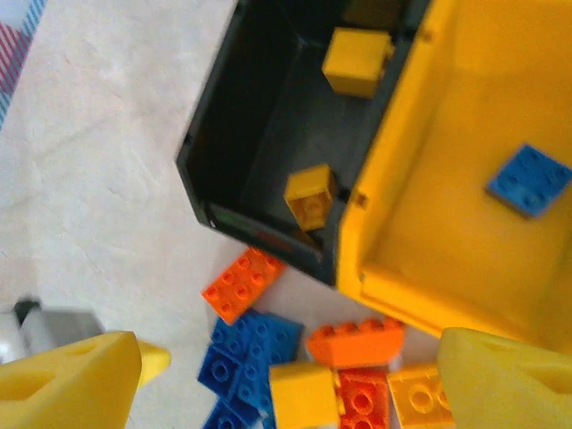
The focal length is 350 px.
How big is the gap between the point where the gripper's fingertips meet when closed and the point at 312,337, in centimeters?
14.8

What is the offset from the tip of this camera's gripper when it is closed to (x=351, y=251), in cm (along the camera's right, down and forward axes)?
(3.6, -1.6, 9.7)

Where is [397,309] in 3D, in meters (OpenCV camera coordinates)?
(0.068, 0.055, 0.206)

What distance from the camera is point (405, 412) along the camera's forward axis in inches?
8.34

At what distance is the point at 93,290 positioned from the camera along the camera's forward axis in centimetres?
35.8

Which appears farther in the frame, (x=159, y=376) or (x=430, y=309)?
(x=159, y=376)

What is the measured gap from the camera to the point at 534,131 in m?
0.216

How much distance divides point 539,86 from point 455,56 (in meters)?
0.054

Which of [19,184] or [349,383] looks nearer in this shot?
[349,383]

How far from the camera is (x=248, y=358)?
26.0cm

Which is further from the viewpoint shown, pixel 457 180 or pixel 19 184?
pixel 19 184

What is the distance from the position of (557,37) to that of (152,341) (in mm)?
360

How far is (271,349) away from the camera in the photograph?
25.3cm

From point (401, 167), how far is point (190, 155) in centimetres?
13.2

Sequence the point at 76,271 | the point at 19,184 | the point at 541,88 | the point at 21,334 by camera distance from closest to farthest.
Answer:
1. the point at 21,334
2. the point at 541,88
3. the point at 76,271
4. the point at 19,184

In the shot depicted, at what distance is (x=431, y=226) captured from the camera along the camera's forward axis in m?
0.233

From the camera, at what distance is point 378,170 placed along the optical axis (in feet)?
0.580

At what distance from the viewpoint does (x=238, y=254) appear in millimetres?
295

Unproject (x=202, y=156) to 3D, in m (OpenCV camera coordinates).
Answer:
(-0.054, -0.040, 0.240)

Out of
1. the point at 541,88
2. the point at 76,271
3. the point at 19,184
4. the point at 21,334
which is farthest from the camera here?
the point at 19,184

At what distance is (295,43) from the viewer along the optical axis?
28.5cm

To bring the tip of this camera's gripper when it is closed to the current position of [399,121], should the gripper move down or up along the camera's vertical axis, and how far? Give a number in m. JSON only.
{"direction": "up", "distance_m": 0.082}

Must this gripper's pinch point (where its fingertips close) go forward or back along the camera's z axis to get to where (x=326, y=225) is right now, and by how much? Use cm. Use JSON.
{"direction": "forward", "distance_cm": 9.5}

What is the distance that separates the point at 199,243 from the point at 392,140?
0.198 meters

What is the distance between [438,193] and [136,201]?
0.274 metres

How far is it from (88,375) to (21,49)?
60.8 centimetres

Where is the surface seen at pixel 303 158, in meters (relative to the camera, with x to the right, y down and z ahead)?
(0.017, -0.045, 0.278)
